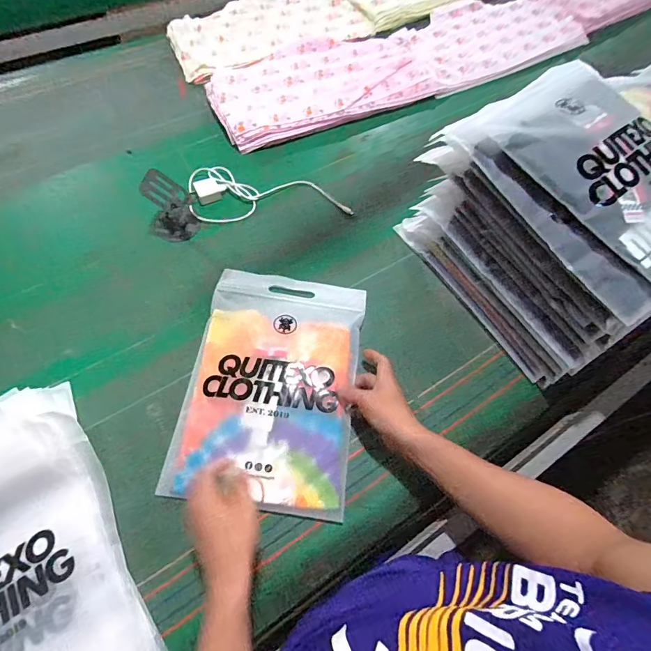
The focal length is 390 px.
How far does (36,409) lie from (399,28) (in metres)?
1.175

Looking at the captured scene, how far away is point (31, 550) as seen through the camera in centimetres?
46.3

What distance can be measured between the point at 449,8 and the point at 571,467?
47.40 inches

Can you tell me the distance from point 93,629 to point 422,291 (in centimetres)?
63.2

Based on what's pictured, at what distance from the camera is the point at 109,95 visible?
905 mm

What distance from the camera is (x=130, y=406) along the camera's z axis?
570mm

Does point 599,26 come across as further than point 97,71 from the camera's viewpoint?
Yes

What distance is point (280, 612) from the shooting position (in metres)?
0.480

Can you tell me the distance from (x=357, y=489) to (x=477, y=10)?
50.54 inches

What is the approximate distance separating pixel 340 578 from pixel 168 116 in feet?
3.130

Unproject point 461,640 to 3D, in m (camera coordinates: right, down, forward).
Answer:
(0.096, 0.224, 0.280)

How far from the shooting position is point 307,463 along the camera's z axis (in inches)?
21.01

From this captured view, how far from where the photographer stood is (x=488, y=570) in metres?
0.340

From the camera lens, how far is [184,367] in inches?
23.84

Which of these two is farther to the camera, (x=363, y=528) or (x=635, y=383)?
(x=635, y=383)

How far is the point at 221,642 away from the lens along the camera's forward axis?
0.353 m

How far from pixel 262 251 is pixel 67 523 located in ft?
1.584

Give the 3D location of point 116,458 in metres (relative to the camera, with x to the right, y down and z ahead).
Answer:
(-0.285, 0.181, 0.539)

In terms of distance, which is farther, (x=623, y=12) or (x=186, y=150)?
(x=623, y=12)

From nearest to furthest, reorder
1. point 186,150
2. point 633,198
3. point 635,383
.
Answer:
point 633,198 → point 635,383 → point 186,150

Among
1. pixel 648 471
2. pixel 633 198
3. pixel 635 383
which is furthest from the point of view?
pixel 635 383

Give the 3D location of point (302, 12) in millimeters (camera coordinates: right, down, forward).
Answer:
(-63, -844, 1062)

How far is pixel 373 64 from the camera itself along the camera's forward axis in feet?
3.036
